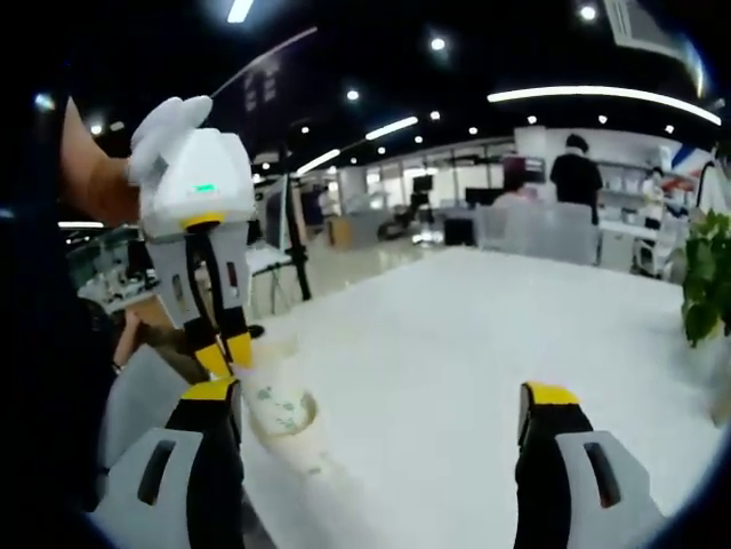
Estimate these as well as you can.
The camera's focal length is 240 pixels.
estimated depth of point <378, 408> = 31.5 centimetres.
estimated depth of point <400, 477> = 20.3 centimetres.
estimated depth of point <567, 249> = 81.3 centimetres.
estimated depth of point <457, 143> = 495.5 centimetres.
estimated depth of point <509, 169> = 240.8 centimetres.
estimated depth of point <393, 402> = 32.6 centimetres.
